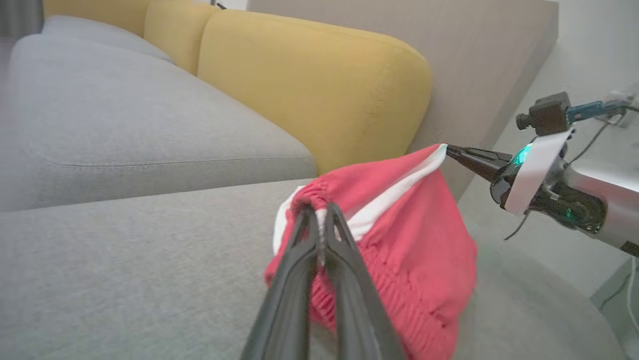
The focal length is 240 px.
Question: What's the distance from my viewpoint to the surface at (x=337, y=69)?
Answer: 0.651 metres

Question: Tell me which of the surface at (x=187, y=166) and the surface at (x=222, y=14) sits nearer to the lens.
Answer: the surface at (x=187, y=166)

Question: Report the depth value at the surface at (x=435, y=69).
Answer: 0.775 metres

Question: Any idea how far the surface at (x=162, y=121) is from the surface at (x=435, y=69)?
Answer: 0.785 metres

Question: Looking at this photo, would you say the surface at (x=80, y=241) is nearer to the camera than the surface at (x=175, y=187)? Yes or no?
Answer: yes

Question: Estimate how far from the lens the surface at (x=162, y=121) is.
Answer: 0.438 metres

